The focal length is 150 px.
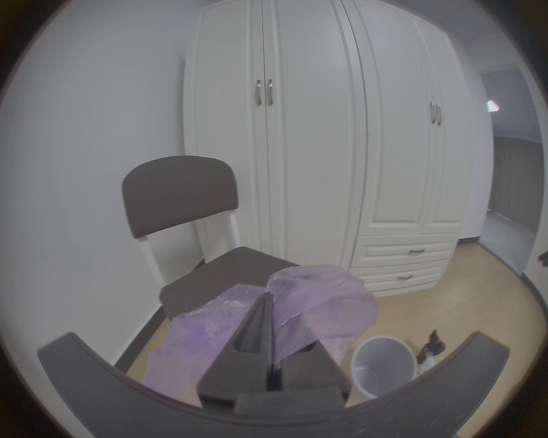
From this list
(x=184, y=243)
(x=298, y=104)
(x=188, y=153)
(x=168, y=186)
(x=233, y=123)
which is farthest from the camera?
(x=184, y=243)

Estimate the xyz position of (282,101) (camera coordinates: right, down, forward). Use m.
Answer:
(0.034, -0.457, 0.478)

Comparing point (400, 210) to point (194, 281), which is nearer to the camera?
point (194, 281)

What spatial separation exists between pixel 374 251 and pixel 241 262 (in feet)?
2.08

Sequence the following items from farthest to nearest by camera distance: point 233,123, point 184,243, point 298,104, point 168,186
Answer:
1. point 184,243
2. point 233,123
3. point 298,104
4. point 168,186

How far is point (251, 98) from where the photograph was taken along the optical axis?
19.09 inches

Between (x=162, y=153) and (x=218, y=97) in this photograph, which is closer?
(x=218, y=97)

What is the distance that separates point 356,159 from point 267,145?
357 millimetres

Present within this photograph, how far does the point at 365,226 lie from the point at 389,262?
0.949 feet

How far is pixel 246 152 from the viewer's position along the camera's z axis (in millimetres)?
568

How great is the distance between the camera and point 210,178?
1.546ft

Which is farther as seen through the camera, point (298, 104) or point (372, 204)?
point (372, 204)

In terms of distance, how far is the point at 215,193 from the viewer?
49.3cm

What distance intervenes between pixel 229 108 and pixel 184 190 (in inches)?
15.65

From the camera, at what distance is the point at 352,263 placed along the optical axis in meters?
0.68

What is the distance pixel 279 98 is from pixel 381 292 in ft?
3.81

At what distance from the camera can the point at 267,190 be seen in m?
0.61

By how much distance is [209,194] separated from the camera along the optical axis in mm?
473

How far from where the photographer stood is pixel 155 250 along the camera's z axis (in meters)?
0.65

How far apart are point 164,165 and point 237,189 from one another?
31.8 centimetres

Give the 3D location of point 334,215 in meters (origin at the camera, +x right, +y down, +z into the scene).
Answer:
(0.262, -0.021, 0.611)

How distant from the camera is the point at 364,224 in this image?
1.989ft

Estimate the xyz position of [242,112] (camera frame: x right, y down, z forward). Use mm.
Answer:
(-126, -434, 509)
